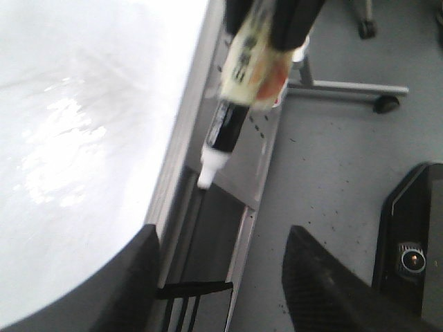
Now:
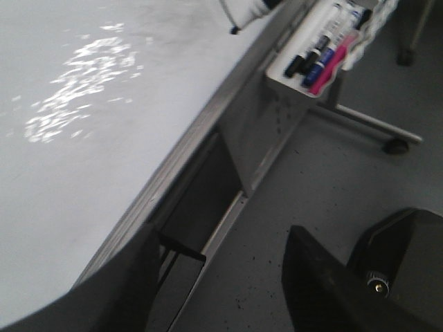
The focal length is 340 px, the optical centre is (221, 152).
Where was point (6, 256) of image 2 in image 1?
out of view
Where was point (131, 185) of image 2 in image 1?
hidden
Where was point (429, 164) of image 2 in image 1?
[425, 111]
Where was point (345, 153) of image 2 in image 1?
[340, 126]
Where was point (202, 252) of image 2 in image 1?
[226, 281]
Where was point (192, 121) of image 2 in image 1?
[155, 189]
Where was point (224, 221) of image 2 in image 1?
[238, 243]
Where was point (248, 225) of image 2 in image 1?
[268, 228]
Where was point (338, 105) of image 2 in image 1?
[314, 82]
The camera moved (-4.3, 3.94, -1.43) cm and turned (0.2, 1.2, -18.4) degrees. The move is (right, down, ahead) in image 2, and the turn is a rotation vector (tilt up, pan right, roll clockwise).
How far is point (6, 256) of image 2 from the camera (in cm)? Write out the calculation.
In image 1: out of view, so can't triangulate
Depth by eye ≈ 23.4 cm
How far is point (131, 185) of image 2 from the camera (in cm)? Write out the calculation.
In image 1: hidden, so can't triangulate
Depth by eye ≈ 27.7 cm
